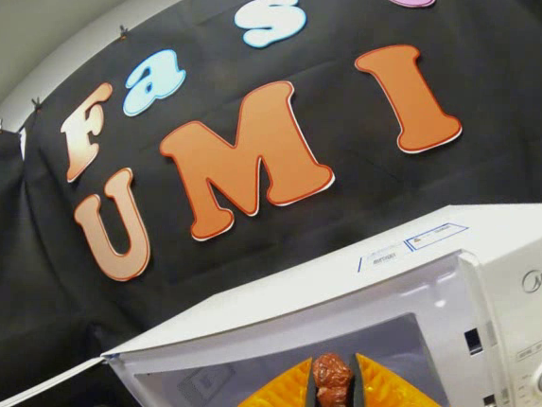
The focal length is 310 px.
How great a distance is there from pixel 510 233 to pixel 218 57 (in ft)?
2.441

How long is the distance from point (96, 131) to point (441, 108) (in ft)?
2.864

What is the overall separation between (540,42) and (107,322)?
4.867ft

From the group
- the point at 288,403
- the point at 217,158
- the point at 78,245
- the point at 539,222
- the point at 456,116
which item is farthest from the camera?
the point at 78,245

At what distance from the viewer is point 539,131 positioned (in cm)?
43.5

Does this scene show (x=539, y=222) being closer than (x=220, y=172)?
Yes

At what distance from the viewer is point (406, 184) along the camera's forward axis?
0.526 meters

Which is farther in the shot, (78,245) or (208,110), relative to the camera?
(78,245)

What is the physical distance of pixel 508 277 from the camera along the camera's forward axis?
10.8 cm

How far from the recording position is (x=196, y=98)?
2.195 feet

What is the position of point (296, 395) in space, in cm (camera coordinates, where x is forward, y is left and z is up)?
(9.0, -0.6, -8.0)

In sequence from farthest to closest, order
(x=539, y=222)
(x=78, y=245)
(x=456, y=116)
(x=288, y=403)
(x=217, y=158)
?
(x=78, y=245) → (x=217, y=158) → (x=456, y=116) → (x=539, y=222) → (x=288, y=403)

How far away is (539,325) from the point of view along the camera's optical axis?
0.097 meters

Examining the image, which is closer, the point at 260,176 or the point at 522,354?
the point at 522,354

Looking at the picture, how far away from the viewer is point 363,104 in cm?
55.6

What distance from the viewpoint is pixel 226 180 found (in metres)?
0.627

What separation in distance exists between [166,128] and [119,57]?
17.11 inches

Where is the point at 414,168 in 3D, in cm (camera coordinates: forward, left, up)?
(52.2, -27.1, 8.0)

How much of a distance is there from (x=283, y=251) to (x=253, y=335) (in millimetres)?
414

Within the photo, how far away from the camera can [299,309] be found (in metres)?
0.166

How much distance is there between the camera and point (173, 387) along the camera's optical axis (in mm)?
257

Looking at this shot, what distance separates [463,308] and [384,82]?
0.560 metres

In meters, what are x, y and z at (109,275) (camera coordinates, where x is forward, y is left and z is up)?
(0.708, 0.450, -0.206)
